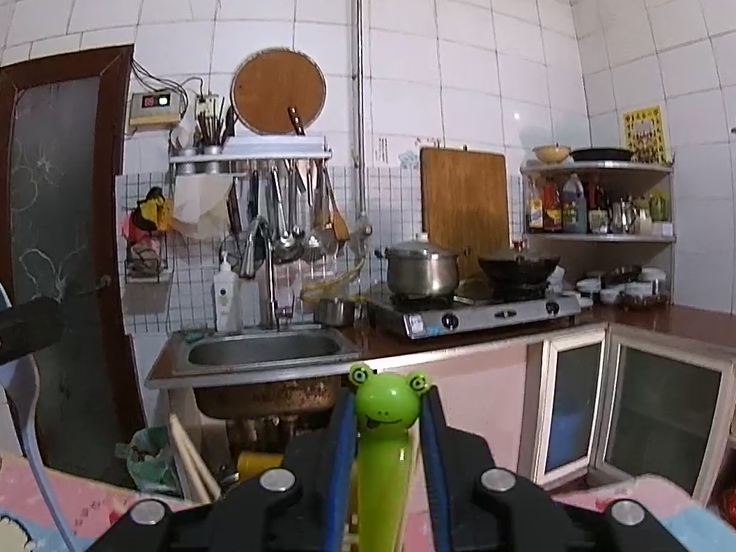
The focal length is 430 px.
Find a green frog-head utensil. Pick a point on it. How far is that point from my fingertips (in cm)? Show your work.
Where the fingertips would meet: pixel (388, 405), depth ~ 12.9 cm
Green frog-head utensil: pixel (389, 400), depth ~ 11.3 cm
Ahead = object depth - fingertip depth = 11.3 - 12.9 = -1.6 cm
Right of the fingertips ~ 0.0 cm
Down from the fingertips ~ -0.6 cm
Distance = sqrt(ahead**2 + right**2 + down**2) = sqrt((-1.6)**2 + 0.0**2 + (-0.6)**2) = 1.7 cm
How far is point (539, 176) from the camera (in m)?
1.933
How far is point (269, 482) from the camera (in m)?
0.076
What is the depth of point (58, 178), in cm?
126.2
